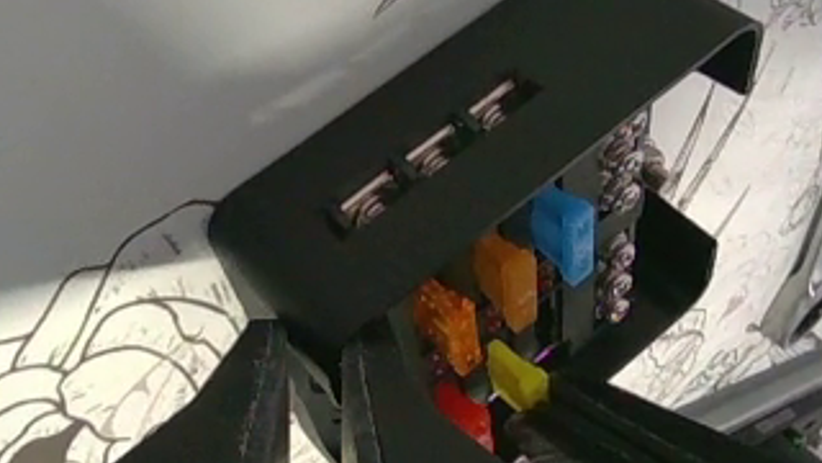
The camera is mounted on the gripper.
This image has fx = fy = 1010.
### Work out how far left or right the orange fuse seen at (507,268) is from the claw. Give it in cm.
About 3.4 cm to the right, I think.

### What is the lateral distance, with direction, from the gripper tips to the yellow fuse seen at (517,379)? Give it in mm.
From here, 41 mm to the right.

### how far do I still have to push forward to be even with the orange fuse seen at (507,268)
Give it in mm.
The orange fuse seen at (507,268) is 13 mm ahead.

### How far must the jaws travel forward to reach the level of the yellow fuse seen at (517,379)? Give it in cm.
1.3 cm in the pointing direction.

